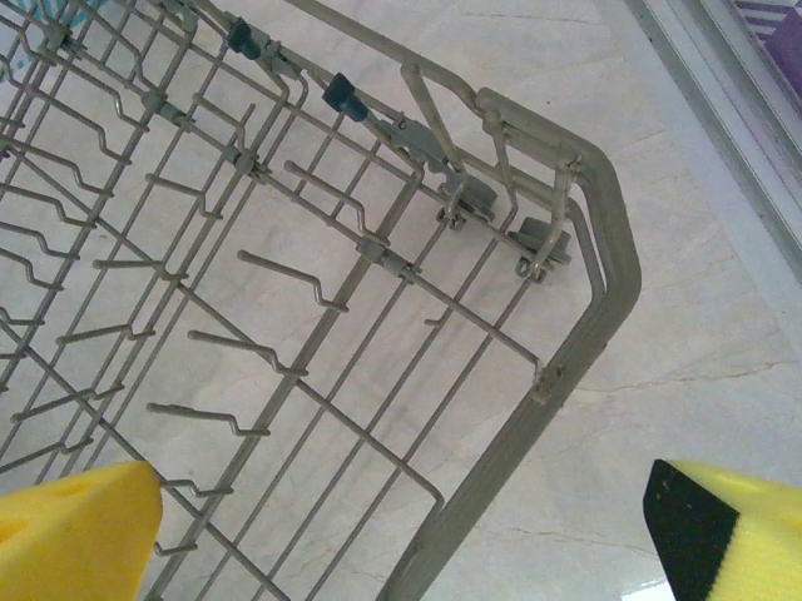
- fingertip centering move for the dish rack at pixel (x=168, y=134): 17 centimeters to the left, 2 centimeters up
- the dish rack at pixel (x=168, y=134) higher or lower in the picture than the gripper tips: higher
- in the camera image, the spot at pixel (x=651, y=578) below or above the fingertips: below
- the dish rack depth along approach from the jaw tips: 32 centimeters
